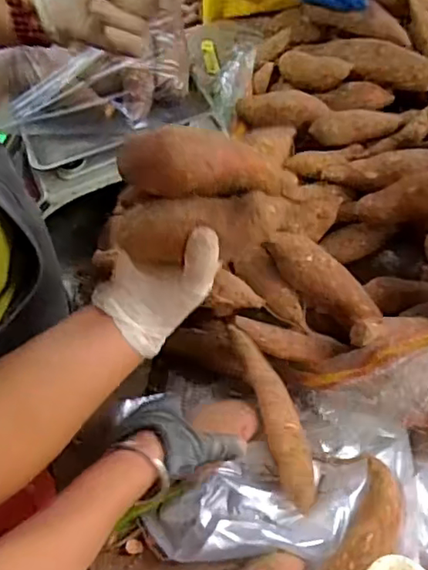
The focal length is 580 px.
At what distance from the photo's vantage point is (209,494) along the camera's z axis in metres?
0.537

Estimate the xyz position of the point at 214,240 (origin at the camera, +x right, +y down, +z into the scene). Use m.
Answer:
(0.000, -0.030, 0.408)

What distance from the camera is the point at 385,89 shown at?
82.4cm

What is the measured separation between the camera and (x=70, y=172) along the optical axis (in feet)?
2.585

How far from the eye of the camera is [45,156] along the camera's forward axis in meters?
0.732

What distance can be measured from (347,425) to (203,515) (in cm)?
16.8

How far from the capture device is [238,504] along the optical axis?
1.757 ft

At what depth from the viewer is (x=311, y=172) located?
75.2cm

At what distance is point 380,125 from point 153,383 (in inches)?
18.22

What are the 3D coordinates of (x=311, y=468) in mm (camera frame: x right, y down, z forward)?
(93, 176, 537)

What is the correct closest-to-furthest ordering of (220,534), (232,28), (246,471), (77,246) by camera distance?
(220,534)
(246,471)
(77,246)
(232,28)

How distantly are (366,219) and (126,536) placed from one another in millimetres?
443

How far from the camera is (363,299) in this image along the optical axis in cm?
59.5

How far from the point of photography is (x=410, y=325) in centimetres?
54.6

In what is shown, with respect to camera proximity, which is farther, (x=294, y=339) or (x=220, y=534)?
(x=294, y=339)

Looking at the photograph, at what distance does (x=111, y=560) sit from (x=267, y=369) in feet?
0.778

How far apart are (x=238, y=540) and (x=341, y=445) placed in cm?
14.2

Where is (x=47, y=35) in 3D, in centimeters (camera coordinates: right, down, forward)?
(-15.2, -22.9, 56.4)

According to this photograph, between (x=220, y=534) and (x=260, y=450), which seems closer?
(x=220, y=534)

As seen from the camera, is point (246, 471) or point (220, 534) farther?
point (246, 471)

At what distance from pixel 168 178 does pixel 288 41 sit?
0.575m

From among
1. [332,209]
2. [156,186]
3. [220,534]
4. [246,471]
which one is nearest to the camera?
[156,186]

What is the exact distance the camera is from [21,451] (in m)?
0.417
